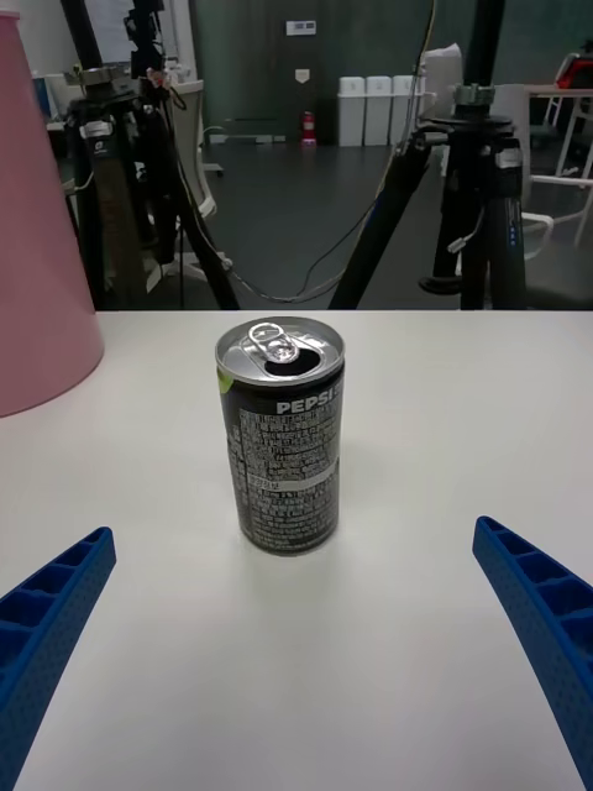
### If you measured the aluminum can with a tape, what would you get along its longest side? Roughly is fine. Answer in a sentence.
The span of the aluminum can along its longest direction is 11 cm.

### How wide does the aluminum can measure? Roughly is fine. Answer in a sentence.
To grasp the aluminum can, the gripper must open about 5 cm.

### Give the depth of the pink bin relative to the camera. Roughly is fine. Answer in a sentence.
From where the picture was taken, the pink bin is about 30 cm away.

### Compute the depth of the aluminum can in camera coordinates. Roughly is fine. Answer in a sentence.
In camera coordinates, the aluminum can has a depth of 20 cm.

